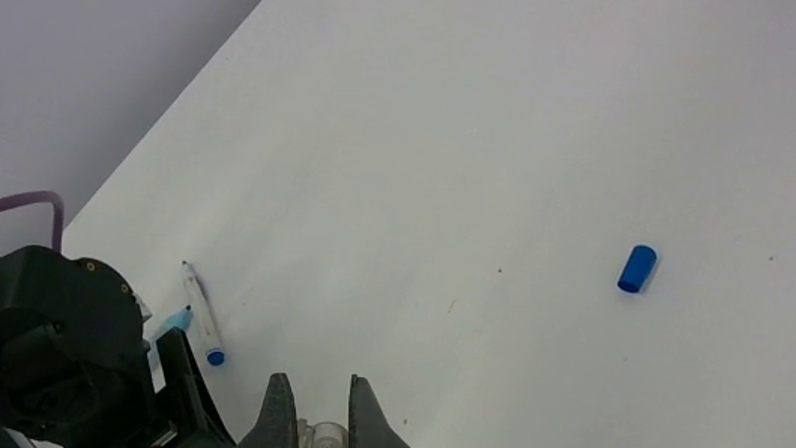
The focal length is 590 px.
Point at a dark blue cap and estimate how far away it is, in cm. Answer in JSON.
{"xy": [643, 256], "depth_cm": 39.6}
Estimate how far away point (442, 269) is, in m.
0.473
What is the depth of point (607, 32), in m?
0.531
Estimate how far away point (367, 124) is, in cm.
60.0
